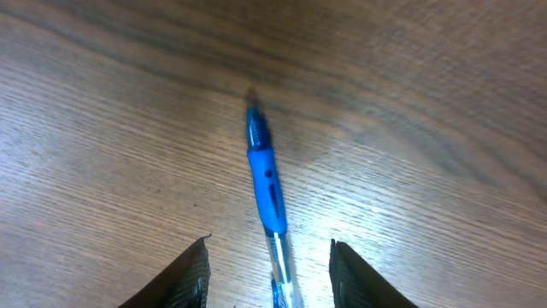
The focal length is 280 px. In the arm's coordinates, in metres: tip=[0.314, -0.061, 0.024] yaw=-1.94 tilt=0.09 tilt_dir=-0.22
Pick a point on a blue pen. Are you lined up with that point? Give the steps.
Blue pen: at (270, 204)
Going straight down, the gripper lands at: (271, 214)
Error right in the image ≈ 0.000 m
Error up in the image ≈ 0.005 m
Image right, in the arm's axes = (cos(yaw), sin(yaw)) = (cos(-1.94), sin(-1.94)) = (-0.361, -0.933)
Image up, in the arm's axes = (-sin(yaw), cos(yaw)) = (0.933, -0.361)
Move = error right * image right + error up * image up = 0.000 * (-0.361, -0.933) + 0.005 * (0.933, -0.361) = (0.005, -0.002) m
Target = tip + move = (0.314, -0.061) + (0.005, -0.002) = (0.319, -0.063) m
Length of the move = sqrt(0.005^2 + (-0.002)^2) = 0.005 m
Lined up (within 0.02 m)? 0.005 < 0.02, so yes
